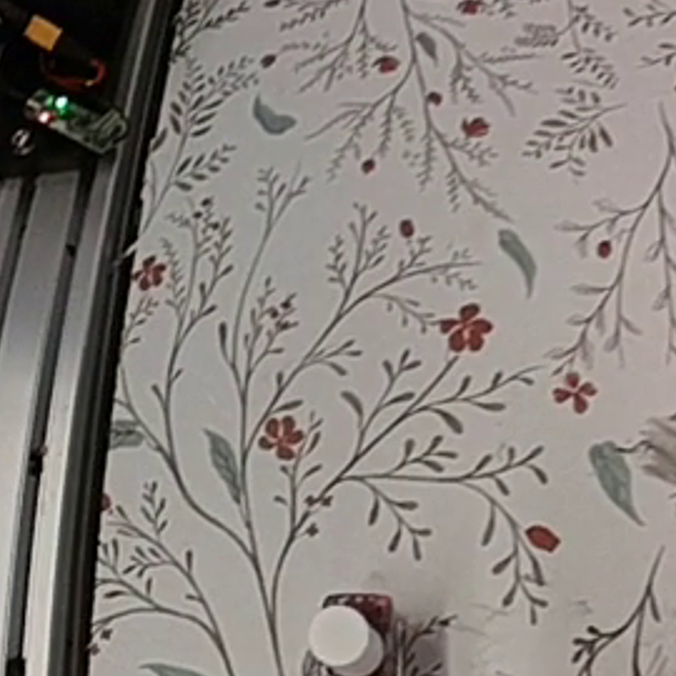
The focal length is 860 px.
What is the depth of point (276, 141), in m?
0.36
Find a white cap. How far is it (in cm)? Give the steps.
Pixel: (346, 644)
Opposite edges: (311, 624), (381, 659)
Span in pixels = √((381 − 311)² + (659 − 624)²) = 78 px
Actual span ≈ 1.9 cm
Depth = focal length × actual span ÷ span in pixels = 860 × 1.9 ÷ 78 = 20.9 cm
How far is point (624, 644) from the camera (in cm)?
25.1
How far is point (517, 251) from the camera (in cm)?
32.7
